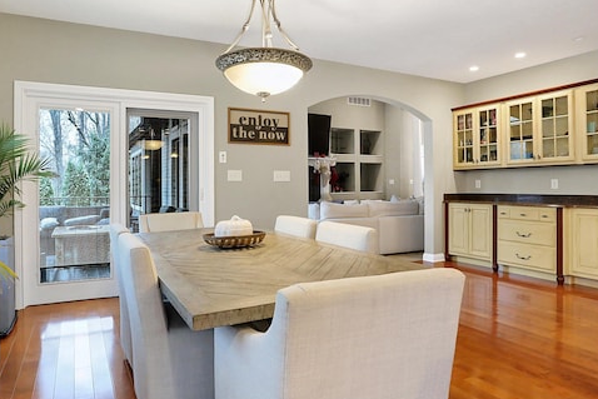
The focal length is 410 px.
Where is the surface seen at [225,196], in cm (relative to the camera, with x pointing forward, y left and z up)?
(427, 77, 3)

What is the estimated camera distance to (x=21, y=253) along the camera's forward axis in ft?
11.2

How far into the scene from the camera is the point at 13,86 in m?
3.29

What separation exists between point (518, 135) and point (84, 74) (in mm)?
4952

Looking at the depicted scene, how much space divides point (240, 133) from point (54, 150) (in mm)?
1789

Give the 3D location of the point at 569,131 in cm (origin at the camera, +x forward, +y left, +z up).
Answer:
(474, -297, 75)

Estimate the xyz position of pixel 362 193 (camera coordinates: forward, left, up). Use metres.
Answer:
(9.11, -1.36, 0.14)

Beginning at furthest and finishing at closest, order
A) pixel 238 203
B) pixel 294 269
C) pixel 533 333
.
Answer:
pixel 238 203
pixel 533 333
pixel 294 269

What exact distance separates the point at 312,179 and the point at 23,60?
5.87 m

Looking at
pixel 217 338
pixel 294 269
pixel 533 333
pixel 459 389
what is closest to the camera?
pixel 217 338

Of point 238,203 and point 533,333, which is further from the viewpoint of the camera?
point 238,203

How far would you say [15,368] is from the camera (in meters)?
2.34

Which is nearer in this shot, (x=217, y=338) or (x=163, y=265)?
(x=217, y=338)

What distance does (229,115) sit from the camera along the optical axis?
4260 millimetres

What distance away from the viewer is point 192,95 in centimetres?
406

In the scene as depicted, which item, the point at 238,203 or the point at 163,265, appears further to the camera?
the point at 238,203

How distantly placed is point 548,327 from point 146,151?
384cm

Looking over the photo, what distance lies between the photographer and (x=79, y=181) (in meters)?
3.68

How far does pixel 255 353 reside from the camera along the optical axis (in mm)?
1173

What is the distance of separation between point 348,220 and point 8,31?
4367 millimetres

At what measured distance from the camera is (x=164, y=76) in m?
3.93

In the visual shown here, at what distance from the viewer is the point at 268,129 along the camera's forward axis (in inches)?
177

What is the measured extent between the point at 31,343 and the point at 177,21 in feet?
9.22
